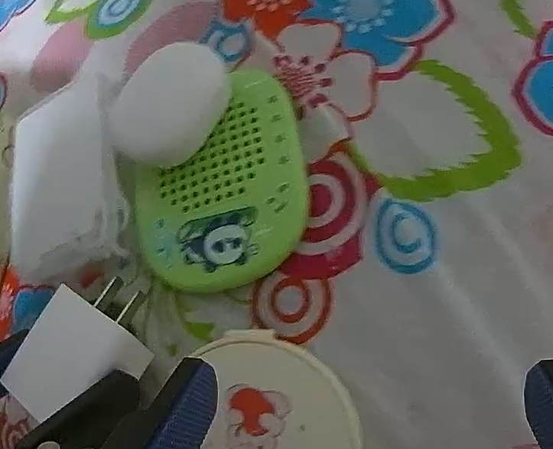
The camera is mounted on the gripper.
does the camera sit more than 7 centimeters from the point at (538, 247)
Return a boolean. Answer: True
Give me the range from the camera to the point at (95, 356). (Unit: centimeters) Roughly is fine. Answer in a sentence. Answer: The point at (95, 356) is at a depth of 15 centimeters.
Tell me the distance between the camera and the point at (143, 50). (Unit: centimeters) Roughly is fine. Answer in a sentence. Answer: From where the picture was taken, the point at (143, 50) is about 23 centimeters away.
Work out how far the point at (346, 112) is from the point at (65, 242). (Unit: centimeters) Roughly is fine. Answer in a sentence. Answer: The direct distance between the point at (346, 112) and the point at (65, 242) works out to 12 centimeters.
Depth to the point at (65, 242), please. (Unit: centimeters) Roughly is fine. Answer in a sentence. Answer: The point at (65, 242) sits 17 centimeters from the camera.
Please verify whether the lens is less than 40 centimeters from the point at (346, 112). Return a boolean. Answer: True
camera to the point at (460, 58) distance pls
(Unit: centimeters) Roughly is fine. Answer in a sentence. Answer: The image puts the point at (460, 58) at a depth of 17 centimeters.
